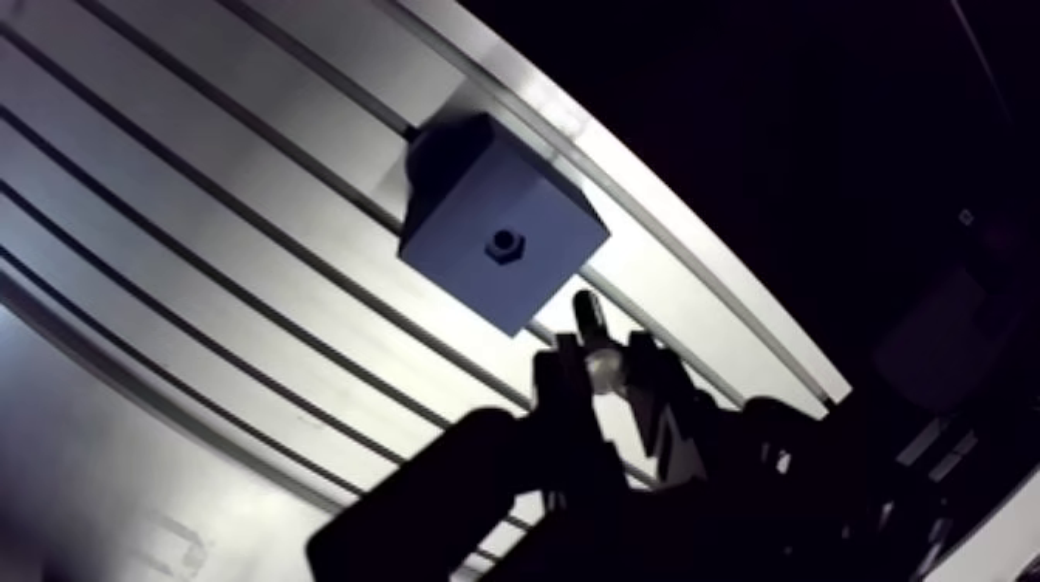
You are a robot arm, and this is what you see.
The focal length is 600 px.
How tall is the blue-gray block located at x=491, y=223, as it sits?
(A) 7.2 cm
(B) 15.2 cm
A
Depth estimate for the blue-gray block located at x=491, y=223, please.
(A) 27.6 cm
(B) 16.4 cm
A
